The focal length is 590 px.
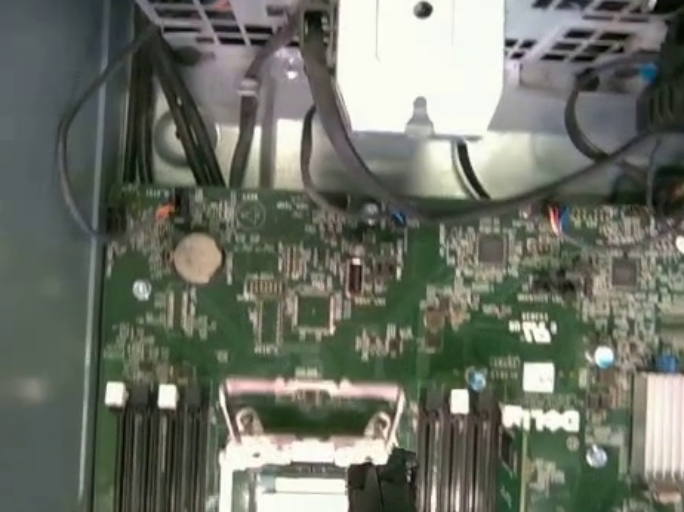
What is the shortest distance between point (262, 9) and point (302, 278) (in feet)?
0.35

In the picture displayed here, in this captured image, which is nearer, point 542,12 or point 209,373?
point 542,12

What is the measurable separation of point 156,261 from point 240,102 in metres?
0.08

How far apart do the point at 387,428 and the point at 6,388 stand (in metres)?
0.14

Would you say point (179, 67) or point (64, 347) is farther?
point (179, 67)

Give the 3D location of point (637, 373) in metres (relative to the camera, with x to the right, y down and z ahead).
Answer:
(0.126, 0.050, 0.249)

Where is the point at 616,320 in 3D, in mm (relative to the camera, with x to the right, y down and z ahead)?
(118, 28, 252)

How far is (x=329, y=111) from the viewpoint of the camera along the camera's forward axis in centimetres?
17.8

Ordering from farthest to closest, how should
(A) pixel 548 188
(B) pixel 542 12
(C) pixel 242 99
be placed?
1. (C) pixel 242 99
2. (A) pixel 548 188
3. (B) pixel 542 12

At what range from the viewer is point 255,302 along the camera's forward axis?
0.25 metres

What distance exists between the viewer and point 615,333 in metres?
0.25

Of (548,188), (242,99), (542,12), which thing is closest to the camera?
(542,12)

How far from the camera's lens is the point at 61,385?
0.719 feet

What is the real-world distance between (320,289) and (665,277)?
0.490 feet

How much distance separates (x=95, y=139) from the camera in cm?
23.7

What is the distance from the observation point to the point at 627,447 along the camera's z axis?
25.2cm

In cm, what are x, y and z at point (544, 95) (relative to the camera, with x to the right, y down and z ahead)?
(9.2, -7.4, 26.6)

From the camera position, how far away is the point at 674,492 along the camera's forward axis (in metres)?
0.25

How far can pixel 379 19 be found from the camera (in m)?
0.17

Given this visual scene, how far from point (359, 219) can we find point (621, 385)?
13.4 centimetres

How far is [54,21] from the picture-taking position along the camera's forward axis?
0.655 ft

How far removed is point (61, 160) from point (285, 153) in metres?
0.10
